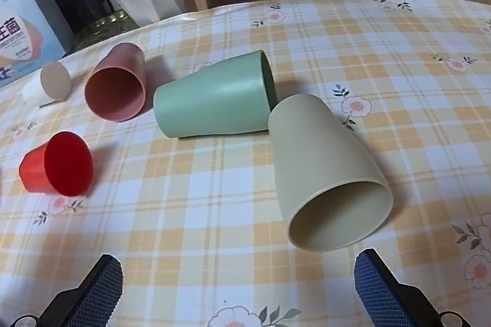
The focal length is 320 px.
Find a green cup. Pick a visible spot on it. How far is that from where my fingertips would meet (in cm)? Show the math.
Where the fingertips would meet: at (237, 262), depth ≈ 12.9 cm
Green cup: at (215, 95), depth ≈ 26.2 cm
Ahead = object depth - fingertip depth = 26.2 - 12.9 = 13.3 cm
Right of the fingertips ≈ -1.8 cm
Down from the fingertips ≈ -10.4 cm
Total distance = √(ahead² + right² + down²) = √(13.3² + (-1.8)² + (-10.4)²) = 17.0 cm
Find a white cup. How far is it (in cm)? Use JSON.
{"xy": [49, 83], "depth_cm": 41.0}
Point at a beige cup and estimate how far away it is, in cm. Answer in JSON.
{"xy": [325, 172], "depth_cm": 17.6}
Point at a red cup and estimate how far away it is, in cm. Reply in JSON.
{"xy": [58, 165], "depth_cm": 28.3}
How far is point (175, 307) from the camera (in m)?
0.215
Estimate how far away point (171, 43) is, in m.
0.456
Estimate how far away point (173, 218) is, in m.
0.263
